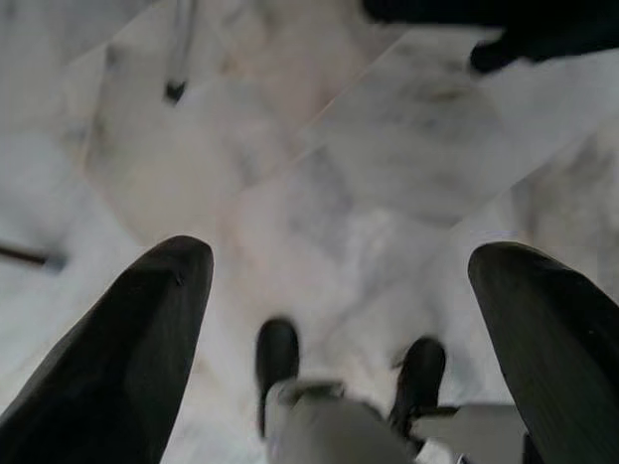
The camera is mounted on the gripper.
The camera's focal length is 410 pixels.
[INFO] distance from camera to the point at x=534, y=279: 3.0 inches.
[INFO] straight-line distance the point at x=231, y=212 to the point at x=156, y=258: 22.4 inches.
[INFO] nearer to lens (the point at x=231, y=212 / the point at x=156, y=258): The point at x=156, y=258.
[INFO] distance the point at x=130, y=247 to the point at x=103, y=67: 11.4 inches.
[INFO] measured depth of the point at x=20, y=360: 23.6 inches.
[INFO] depth of the point at x=481, y=210: 27.7 inches.
[INFO] viewer distance to the point at x=103, y=67: 24.7 inches.
